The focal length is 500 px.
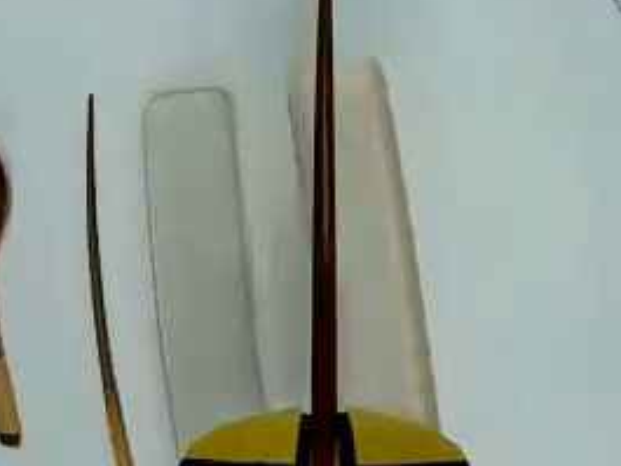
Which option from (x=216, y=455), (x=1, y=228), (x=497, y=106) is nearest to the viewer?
(x=216, y=455)

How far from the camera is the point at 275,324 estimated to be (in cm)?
26.4

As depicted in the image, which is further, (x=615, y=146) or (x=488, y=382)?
(x=615, y=146)

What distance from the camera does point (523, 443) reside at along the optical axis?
10.41 inches

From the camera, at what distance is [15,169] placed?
26.5 cm

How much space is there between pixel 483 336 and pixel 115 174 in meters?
0.231

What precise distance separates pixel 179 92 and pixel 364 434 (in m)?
0.234

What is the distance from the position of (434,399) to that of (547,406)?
0.250ft

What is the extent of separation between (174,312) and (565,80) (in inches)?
11.39

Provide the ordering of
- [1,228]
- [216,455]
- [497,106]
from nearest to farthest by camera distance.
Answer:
1. [216,455]
2. [1,228]
3. [497,106]

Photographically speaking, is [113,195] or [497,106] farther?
[497,106]

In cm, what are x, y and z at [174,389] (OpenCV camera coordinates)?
(-7.4, 8.7, 25.7)

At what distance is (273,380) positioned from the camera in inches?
10.27

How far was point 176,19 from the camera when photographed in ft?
0.928

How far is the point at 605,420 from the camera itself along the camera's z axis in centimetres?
26.9

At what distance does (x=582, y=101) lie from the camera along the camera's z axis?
0.962 feet

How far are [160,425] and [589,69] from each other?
1.182 feet

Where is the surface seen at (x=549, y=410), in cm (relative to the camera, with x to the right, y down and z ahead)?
(14.6, 11.3, 26.8)

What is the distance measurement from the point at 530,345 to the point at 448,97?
0.522ft

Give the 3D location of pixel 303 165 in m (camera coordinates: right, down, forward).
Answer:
(-0.004, -0.038, 0.275)

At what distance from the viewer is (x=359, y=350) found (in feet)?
0.846

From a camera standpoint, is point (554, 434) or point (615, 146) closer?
point (554, 434)

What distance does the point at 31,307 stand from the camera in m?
0.257
